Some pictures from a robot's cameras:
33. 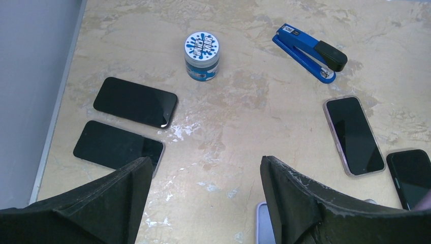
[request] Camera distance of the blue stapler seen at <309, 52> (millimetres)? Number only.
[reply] 420
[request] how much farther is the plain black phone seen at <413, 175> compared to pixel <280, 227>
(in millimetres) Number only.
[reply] 279
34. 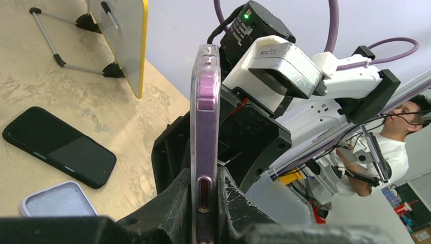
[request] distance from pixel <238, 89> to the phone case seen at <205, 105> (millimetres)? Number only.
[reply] 129
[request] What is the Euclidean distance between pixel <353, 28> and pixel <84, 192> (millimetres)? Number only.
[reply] 743
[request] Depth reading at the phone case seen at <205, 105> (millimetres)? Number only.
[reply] 95
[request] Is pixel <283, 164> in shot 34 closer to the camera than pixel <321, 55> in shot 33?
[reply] No
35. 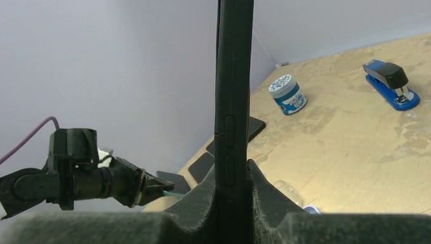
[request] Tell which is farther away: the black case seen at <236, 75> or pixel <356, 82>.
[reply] pixel <356, 82>
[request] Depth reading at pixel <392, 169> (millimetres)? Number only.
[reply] 329
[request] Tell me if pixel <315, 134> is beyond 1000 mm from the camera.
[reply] No
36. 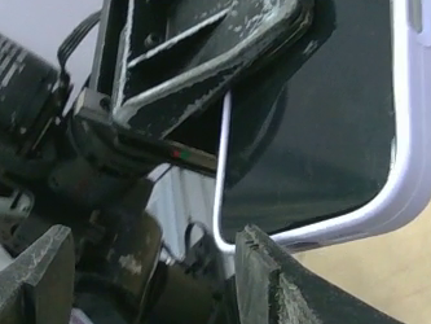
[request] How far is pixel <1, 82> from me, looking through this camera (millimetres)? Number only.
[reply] 282
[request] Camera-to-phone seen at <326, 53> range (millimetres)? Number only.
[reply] 149
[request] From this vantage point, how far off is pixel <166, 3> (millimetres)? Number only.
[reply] 229
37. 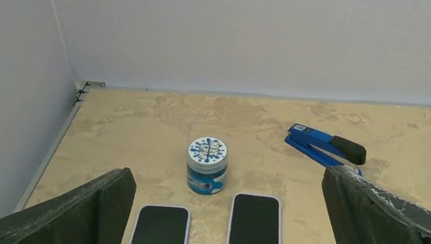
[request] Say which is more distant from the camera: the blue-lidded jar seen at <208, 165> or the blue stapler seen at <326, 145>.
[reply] blue stapler
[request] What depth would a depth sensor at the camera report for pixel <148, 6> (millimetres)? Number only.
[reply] 635
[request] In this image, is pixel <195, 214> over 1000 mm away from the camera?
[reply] No
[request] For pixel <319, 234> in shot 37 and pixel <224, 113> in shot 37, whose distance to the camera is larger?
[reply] pixel <224, 113> in shot 37
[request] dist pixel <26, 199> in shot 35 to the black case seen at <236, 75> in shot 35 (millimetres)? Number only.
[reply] 448
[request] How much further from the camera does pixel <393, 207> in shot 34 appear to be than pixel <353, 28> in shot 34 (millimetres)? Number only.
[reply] 2042
